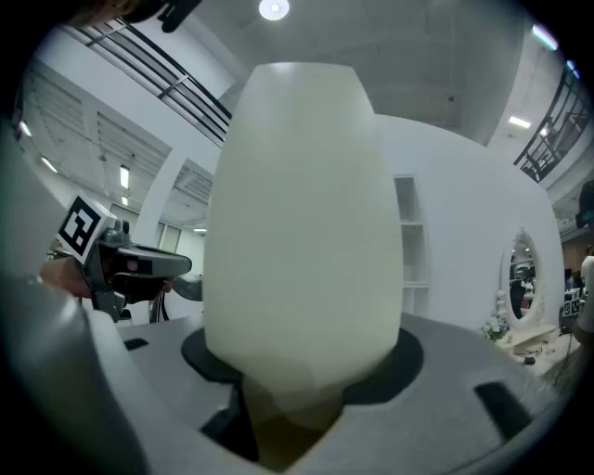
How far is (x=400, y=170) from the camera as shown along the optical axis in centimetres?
93.0

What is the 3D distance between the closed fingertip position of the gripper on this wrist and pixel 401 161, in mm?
1378

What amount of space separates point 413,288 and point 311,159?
3.375ft

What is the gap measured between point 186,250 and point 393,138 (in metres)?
8.155

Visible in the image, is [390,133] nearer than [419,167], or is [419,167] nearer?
[419,167]

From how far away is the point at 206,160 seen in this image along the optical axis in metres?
1.702

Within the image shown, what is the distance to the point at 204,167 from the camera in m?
1.694

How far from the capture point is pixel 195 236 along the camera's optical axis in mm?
5915

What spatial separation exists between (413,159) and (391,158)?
19.5 cm

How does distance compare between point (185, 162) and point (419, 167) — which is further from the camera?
point (185, 162)

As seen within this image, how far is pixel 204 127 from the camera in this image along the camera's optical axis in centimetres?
191.4

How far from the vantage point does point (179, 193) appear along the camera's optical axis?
8.162 feet

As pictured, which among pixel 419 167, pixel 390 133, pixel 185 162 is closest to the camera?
pixel 419 167

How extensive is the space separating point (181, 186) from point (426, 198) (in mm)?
3467

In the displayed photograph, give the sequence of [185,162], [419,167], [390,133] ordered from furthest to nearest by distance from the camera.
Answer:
[185,162] → [390,133] → [419,167]

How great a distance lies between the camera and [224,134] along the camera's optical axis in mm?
2249

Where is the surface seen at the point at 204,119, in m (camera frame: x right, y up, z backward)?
(-1.712, 2.106, -1.863)

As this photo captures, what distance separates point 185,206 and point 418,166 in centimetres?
468.8

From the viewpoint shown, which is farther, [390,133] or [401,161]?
[390,133]

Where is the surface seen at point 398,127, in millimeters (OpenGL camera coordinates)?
(1030, 1079, -1036)

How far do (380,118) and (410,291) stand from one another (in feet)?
5.713

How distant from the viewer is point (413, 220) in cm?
70.5

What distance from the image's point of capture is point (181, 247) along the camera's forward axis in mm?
5780

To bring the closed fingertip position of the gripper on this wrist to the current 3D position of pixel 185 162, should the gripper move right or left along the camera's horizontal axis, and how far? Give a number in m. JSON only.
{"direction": "left", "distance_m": 1.578}

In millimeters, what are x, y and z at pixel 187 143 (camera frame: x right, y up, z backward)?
(-1458, 1189, -1369)

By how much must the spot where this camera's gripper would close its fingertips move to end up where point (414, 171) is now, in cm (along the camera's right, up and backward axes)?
(94.1, 55.0, -76.6)
